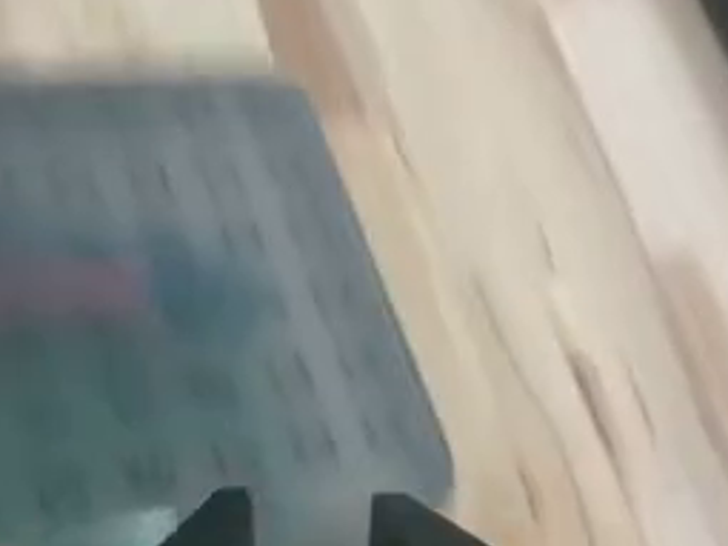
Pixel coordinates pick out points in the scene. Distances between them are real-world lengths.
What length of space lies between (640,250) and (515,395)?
0.297ft

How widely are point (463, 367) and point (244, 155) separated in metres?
0.10

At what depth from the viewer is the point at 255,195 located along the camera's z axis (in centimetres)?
29.2

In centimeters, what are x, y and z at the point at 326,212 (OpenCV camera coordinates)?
(-1.3, -1.9, 30.1)

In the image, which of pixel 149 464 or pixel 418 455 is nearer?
pixel 149 464

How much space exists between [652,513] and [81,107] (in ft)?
0.71

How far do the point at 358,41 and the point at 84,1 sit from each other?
3.95 inches

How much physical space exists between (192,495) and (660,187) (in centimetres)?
23.2

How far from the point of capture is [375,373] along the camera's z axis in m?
0.28

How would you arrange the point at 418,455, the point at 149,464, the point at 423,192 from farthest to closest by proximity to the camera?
the point at 423,192 → the point at 418,455 → the point at 149,464

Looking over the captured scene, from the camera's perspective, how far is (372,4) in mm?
365

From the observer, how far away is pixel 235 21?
330 millimetres

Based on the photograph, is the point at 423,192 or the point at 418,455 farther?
the point at 423,192

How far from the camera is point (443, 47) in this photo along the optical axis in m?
0.37

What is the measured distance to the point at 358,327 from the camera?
28.4 cm

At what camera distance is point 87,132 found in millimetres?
278

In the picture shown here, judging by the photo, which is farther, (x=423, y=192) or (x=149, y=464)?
(x=423, y=192)

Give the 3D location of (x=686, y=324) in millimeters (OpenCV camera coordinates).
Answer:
(112, 19, 349)

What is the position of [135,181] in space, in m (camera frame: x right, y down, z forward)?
(-0.069, -0.027, 0.276)

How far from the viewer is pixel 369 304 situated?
29.0cm

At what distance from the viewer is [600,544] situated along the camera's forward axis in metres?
0.28

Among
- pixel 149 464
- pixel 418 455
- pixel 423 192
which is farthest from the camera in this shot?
pixel 423 192

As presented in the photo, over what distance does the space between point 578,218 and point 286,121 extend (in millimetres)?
113
